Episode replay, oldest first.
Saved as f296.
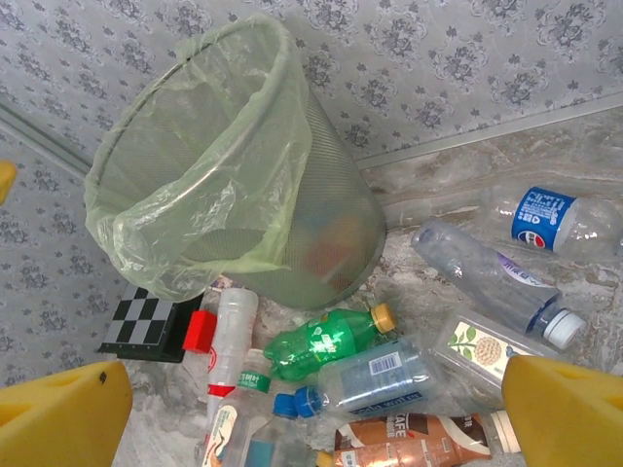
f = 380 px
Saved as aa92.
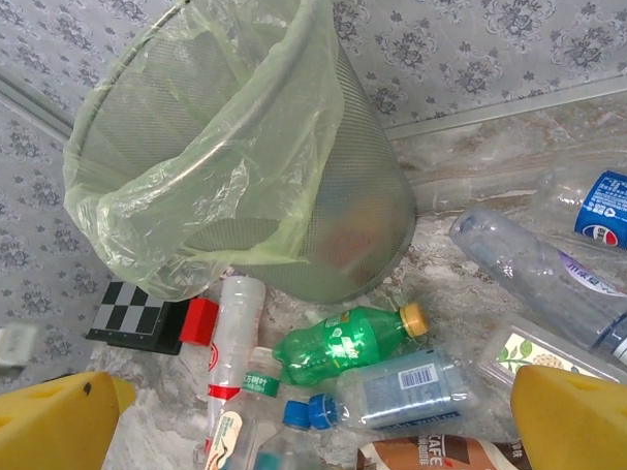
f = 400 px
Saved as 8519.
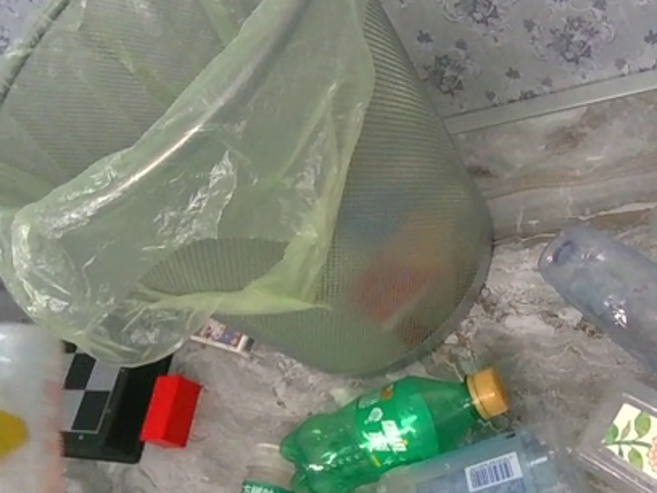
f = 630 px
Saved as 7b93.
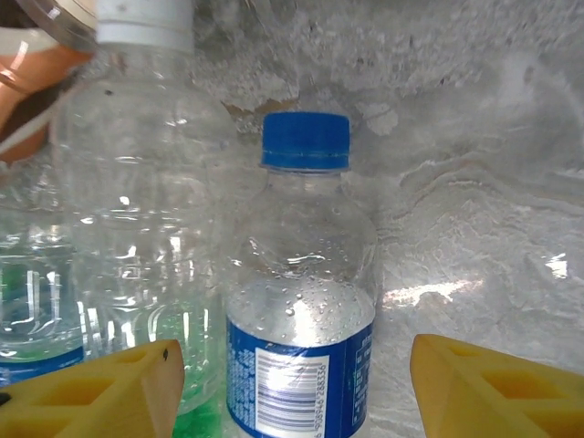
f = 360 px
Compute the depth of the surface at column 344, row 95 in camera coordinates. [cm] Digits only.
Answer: 14
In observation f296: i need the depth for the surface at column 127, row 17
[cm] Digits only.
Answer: 49
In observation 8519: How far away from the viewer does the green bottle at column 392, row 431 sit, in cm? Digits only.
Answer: 40
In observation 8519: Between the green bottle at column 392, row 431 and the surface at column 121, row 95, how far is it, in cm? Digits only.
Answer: 31
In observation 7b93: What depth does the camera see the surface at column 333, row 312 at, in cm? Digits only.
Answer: 11
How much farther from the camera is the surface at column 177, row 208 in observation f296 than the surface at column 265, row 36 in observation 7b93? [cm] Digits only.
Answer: 15
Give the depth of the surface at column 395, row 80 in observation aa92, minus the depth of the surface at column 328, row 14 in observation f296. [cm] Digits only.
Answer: 7
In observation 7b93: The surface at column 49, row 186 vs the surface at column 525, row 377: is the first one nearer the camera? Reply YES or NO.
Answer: NO
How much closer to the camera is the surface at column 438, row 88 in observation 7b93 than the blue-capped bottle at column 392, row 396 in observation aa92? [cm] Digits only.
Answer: 22
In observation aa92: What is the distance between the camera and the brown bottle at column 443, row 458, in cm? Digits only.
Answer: 31
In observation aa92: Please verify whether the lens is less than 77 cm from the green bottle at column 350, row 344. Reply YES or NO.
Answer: YES
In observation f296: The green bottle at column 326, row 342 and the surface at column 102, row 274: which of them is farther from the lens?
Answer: surface at column 102, row 274
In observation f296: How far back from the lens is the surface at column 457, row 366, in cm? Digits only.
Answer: 34
